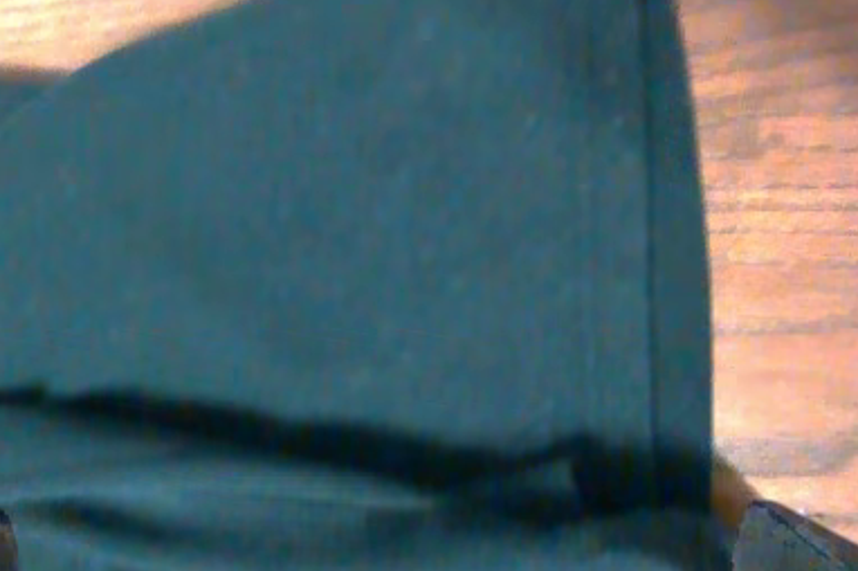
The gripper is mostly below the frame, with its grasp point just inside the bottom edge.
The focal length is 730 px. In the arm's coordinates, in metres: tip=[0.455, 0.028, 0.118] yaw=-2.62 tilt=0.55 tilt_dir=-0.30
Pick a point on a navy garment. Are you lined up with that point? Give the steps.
Navy garment: at (234, 300)
Going straight down, the gripper lands at: (542, 400)
Gap right in the image ≈ -0.106 m
Gap up in the image ≈ 0.028 m
Image right, in the arm's axes = (cos(yaw), sin(yaw)) = (cos(-2.62), sin(-2.62)) = (-0.867, -0.498)
Image up, in the arm's axes = (-sin(yaw), cos(yaw)) = (0.498, -0.867)
Move = gap right · image right + gap up · image up = -0.106 · (-0.867, -0.498) + 0.028 · (0.498, -0.867) = (0.106, 0.029) m
New position = tip + move = (0.455, 0.028) + (0.106, 0.029) = (0.561, 0.057) m
Length of the move = √(0.106² + 0.029²) = 0.110 m
Lined up (within 0.02 m)? 0.110 ≥ 0.02, so no
